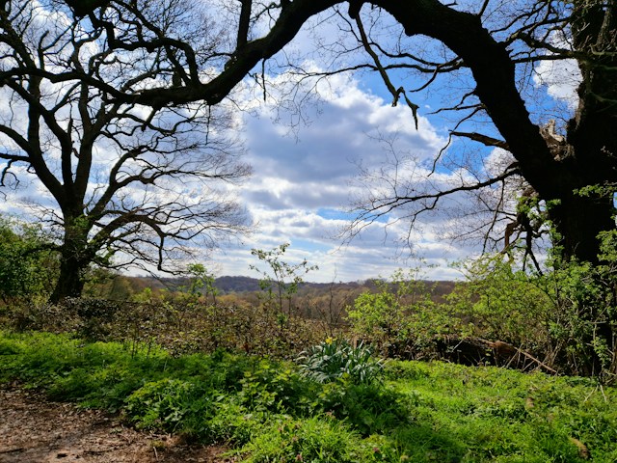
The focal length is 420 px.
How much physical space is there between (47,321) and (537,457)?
32.2 feet

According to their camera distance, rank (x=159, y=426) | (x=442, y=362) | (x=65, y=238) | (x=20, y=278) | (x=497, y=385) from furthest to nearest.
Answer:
(x=65, y=238) > (x=20, y=278) > (x=442, y=362) > (x=497, y=385) > (x=159, y=426)

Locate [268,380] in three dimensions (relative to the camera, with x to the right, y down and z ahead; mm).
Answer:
(-413, 1537, 4324)

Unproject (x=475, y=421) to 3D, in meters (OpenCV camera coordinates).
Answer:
(1.57, 1.78, 3.93)

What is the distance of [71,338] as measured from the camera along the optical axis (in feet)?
27.3

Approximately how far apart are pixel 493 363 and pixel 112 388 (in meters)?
6.89

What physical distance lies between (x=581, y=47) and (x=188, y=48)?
20.6 ft

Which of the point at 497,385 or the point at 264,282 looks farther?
the point at 264,282

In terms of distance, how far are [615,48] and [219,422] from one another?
7695 millimetres

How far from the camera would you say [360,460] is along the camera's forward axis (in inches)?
117

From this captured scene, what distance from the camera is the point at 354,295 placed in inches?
396

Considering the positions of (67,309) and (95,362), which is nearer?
(95,362)

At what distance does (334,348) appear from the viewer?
595cm

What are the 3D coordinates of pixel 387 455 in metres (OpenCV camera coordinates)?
(0.57, 1.62, 3.03)

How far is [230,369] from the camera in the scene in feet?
15.9

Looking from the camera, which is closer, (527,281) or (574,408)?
(574,408)

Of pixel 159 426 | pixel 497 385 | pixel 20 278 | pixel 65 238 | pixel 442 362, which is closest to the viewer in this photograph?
pixel 159 426

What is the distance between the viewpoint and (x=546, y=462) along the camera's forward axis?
10.1ft

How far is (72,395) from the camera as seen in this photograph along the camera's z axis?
4863mm

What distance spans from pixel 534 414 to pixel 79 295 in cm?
1264

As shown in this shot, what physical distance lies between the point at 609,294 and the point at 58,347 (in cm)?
838

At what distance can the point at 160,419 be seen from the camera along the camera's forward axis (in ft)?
13.2

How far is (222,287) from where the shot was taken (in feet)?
31.9
